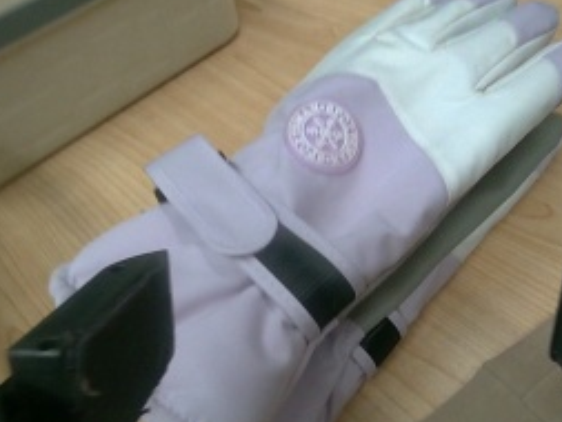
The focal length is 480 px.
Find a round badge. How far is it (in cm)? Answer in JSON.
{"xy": [323, 136], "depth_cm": 17.5}
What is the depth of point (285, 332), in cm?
14.5
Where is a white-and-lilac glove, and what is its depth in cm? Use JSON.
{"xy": [349, 354], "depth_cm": 17.8}
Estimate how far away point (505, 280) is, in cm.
21.1
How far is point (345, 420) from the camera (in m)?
0.19
